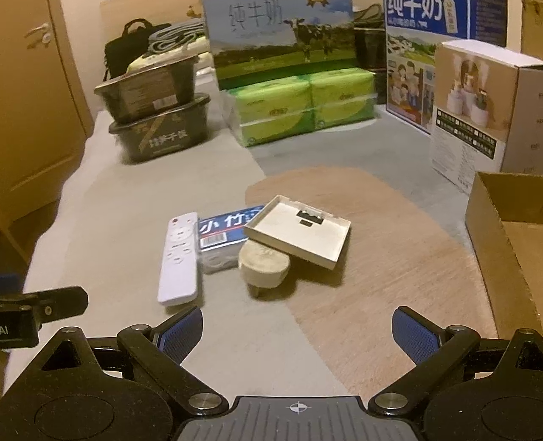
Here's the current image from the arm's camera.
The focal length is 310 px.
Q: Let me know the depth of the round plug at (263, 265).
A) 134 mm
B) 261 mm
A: B
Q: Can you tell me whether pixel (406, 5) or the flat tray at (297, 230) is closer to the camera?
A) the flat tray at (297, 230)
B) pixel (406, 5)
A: A
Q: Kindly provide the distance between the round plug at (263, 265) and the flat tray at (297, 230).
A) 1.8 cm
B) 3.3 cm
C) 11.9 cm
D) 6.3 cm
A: D
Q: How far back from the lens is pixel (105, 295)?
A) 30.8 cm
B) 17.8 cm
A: A
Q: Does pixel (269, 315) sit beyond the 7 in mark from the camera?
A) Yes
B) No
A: A
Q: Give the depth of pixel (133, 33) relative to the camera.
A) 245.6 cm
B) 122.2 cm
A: B
